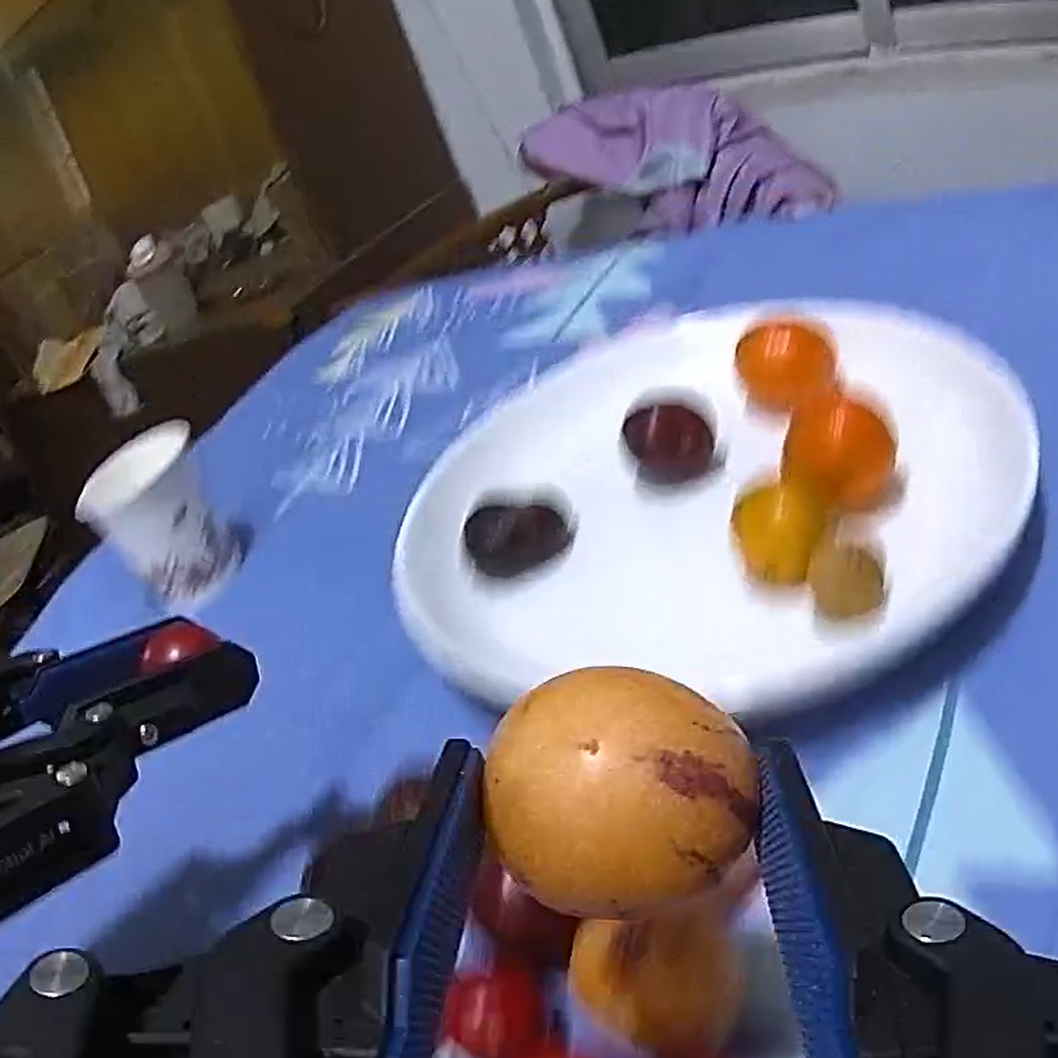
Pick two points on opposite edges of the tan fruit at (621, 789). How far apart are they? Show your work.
Actual size ≈ 3.6 cm
Opposite edges: (621, 668), (621, 917)
Size in pixels = 917 − 668 = 249 px
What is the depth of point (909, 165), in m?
1.23
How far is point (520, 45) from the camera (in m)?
1.28
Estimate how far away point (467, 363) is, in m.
0.55
